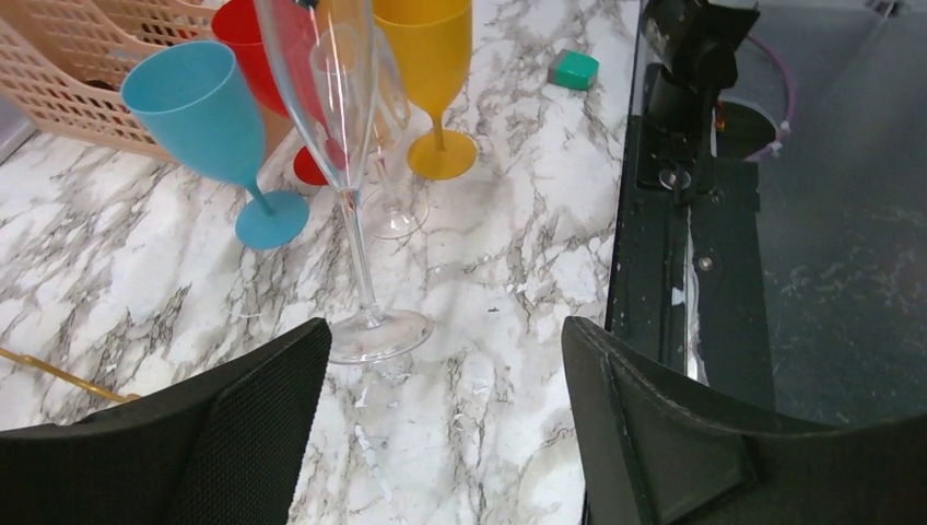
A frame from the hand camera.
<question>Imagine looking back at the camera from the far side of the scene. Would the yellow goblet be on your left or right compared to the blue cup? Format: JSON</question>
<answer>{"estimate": "left"}</answer>
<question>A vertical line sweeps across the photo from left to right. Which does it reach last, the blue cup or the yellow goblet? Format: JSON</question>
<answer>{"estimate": "the yellow goblet"}</answer>
